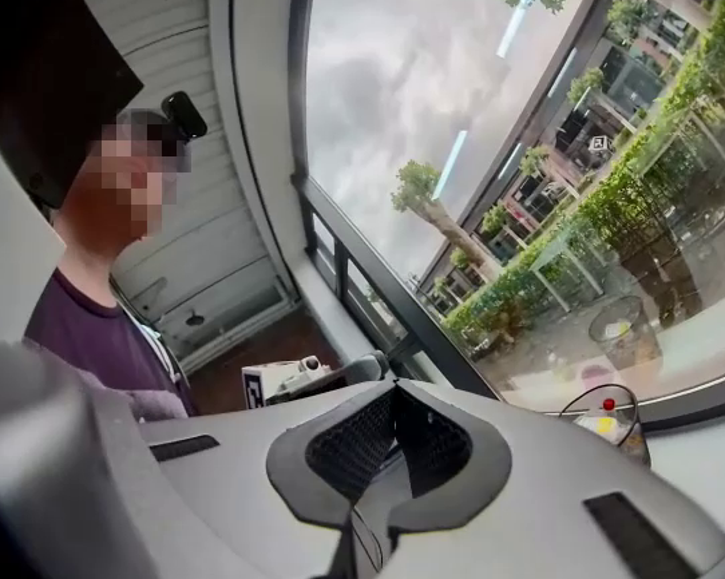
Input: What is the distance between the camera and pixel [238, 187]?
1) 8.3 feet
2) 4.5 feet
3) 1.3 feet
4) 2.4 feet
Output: 2)
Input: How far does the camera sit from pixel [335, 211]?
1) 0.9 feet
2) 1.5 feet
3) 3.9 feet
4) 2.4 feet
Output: 3)
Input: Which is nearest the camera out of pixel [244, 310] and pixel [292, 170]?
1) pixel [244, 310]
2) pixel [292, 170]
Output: 2)
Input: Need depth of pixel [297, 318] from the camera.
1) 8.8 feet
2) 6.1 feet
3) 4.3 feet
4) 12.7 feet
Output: 1)
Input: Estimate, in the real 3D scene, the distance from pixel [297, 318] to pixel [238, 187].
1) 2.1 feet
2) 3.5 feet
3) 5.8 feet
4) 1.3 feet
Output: 3)
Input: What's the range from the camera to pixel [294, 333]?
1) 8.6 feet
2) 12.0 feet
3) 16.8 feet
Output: 1)
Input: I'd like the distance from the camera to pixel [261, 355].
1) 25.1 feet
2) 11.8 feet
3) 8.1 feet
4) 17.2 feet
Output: 3)
